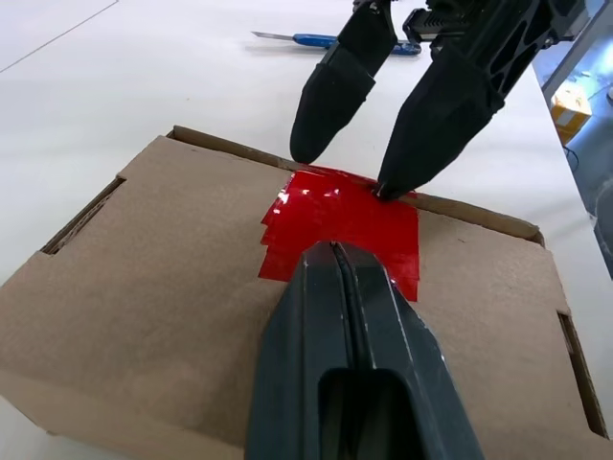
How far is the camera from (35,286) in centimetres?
9.2

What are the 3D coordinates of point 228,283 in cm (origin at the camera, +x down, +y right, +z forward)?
(1.4, -2.0, 9.9)

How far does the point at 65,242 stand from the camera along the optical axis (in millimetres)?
103

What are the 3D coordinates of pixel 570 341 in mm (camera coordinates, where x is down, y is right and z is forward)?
(31, 74, 104)

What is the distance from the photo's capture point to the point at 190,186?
0.125m

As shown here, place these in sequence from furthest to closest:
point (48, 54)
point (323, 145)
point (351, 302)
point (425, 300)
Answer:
point (48, 54), point (323, 145), point (425, 300), point (351, 302)

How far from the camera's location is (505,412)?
3.39 inches

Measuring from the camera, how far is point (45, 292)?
91 mm

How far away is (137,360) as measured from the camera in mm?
81

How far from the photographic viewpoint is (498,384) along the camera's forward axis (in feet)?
0.297

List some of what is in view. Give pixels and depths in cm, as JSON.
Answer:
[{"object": "blue cutter", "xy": [314, 40], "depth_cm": 33.4}]

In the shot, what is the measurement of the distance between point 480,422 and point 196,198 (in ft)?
0.325

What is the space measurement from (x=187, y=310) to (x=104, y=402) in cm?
2.5

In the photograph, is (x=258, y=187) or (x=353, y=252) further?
(x=258, y=187)

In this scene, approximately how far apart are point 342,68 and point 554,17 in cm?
8.3

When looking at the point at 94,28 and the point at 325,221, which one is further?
the point at 94,28

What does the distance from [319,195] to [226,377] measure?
71 mm

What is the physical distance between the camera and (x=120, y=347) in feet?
0.270
